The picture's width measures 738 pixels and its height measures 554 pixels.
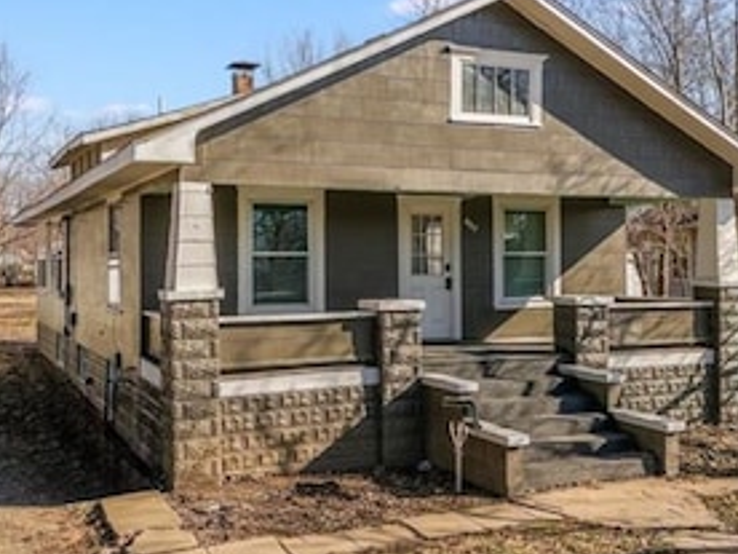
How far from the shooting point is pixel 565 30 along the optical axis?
11.0m

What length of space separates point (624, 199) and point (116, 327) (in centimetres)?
705

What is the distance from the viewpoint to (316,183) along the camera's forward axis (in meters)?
9.77

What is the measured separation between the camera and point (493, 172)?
10737 mm

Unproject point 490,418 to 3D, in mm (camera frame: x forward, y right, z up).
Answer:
(9900, 1295, -1496)

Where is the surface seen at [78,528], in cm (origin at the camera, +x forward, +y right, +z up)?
(827, -257, -221)

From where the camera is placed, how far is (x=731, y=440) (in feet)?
36.1

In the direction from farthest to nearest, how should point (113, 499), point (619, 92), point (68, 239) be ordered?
1. point (68, 239)
2. point (619, 92)
3. point (113, 499)

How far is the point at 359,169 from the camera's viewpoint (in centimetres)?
999

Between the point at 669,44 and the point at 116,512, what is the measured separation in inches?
609

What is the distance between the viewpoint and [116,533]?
7.74m

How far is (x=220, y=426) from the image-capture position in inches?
358

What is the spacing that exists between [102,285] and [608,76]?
302 inches

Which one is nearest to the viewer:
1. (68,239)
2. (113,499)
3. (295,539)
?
(295,539)

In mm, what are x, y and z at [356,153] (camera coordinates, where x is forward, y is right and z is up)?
(9969, -133, 1353)

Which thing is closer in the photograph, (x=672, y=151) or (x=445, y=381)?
(x=445, y=381)

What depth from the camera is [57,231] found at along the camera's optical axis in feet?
61.7

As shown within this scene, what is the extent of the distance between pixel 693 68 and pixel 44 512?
15.7 metres

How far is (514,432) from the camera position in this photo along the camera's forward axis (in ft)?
30.3

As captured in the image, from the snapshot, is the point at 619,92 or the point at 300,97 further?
the point at 619,92

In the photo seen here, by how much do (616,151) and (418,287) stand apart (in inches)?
121

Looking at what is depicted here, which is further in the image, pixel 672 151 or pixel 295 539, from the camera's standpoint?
pixel 672 151

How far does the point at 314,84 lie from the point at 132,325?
380cm
